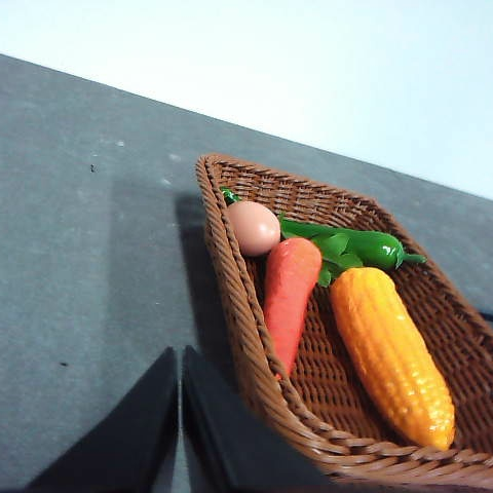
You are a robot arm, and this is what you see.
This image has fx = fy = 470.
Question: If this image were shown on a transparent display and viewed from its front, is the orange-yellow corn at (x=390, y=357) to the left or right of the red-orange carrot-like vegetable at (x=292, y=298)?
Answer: right

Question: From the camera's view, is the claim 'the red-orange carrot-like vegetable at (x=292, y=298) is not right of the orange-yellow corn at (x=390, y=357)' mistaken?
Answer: no

